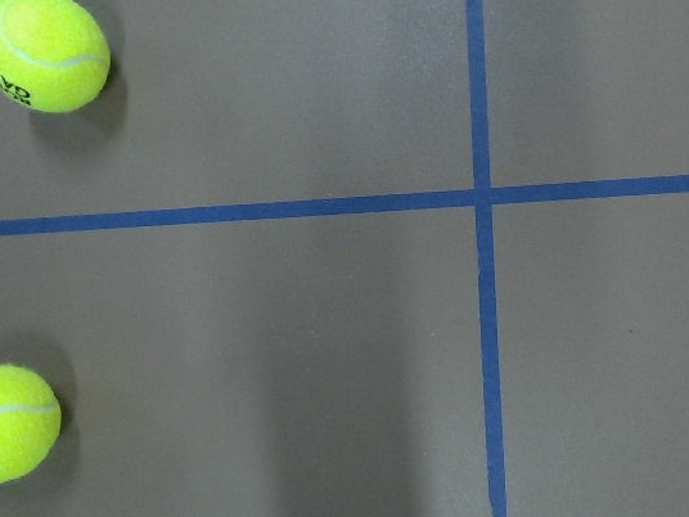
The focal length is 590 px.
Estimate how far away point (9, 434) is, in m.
0.329
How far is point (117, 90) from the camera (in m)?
0.385
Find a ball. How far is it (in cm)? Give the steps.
Position in the image: (21, 407)
Opposite edges: (21, 367), (21, 476)
Span in the image = 476 - 367 = 109 px
True span: about 6.3 cm
Depth = focal length * true span / span in the image = 590 * 6.3 / 109 = 34.1 cm
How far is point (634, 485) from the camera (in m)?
0.347
